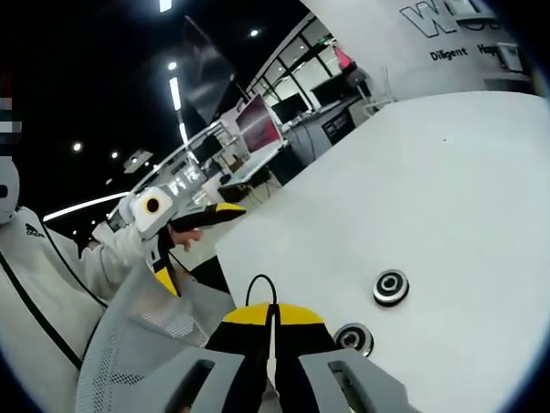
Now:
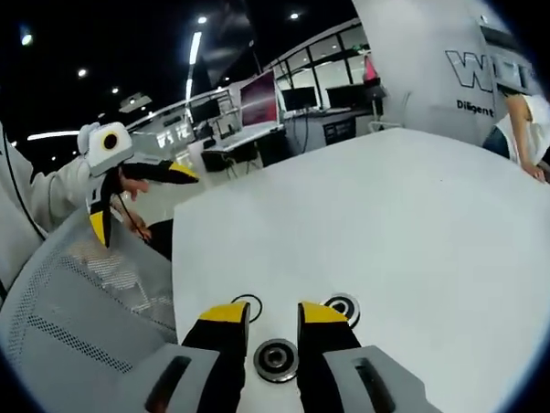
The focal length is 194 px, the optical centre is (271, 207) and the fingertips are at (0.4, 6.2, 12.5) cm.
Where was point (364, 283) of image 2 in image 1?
[406, 255]
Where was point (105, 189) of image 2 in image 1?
[161, 248]
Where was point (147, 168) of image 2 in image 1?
[195, 217]
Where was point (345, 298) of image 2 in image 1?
[394, 273]
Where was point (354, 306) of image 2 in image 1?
[402, 279]
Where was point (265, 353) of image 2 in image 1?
[341, 338]
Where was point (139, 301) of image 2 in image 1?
[200, 338]
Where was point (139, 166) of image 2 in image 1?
[187, 218]
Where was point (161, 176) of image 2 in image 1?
[211, 220]
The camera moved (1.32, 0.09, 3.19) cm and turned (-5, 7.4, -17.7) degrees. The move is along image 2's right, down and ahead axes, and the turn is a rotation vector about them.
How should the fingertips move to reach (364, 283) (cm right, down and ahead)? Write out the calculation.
In image 1: (406, 255)
Lens distortion: too large to triangulate
Estimated depth ≈ 19.4 cm
Right of the camera ≈ 10.8 cm
Down from the camera ≈ 8.8 cm
From the fingertips = (right, down, depth) − fingertips = (10.8, 8.8, 19.4) − (0.4, 6.2, 12.5) = (10.4, 2.6, 6.9) cm
If I closed now, would that point be between the fingertips? no
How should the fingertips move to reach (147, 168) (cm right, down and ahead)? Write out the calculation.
In image 1: (195, 217)
Lens distortion: too large to triangulate
Estimated depth ≈ 23.8 cm
Right of the camera ≈ -18.1 cm
Down from the camera ≈ -5.7 cm
From the fingertips = (right, down, depth) − fingertips = (-18.1, -5.7, 23.8) − (0.4, 6.2, 12.5) = (-18.5, -11.9, 11.3) cm
If I closed now, would that point be between the fingertips? no
